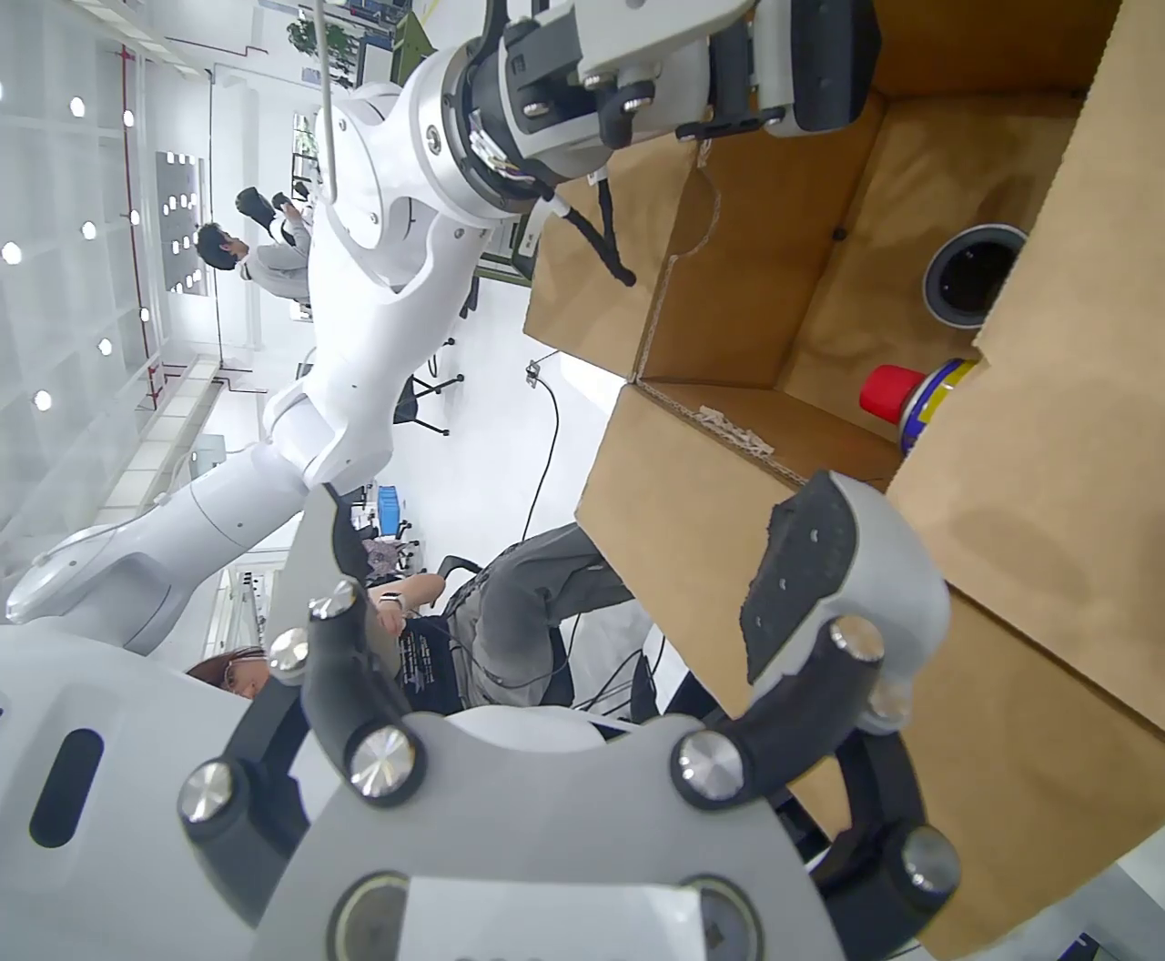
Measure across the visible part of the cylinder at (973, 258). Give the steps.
Physical size ≈ 4.9 cm
Edge pixels: (942, 322), (991, 224)
Size in pixels = √((991 - 942)² + (322 - 224)²) = 110 px
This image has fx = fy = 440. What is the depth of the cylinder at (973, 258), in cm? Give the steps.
Depth = focal length · physical size / size in pixels = 440 · 4.9 / 110 = 19.6 cm
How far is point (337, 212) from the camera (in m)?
0.248
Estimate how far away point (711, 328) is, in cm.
31.7
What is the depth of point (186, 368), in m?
5.217
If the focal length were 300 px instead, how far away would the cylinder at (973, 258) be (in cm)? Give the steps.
Depth = focal length · physical size / size in pixels = 300 · 4.9 / 110 = 13.4 cm
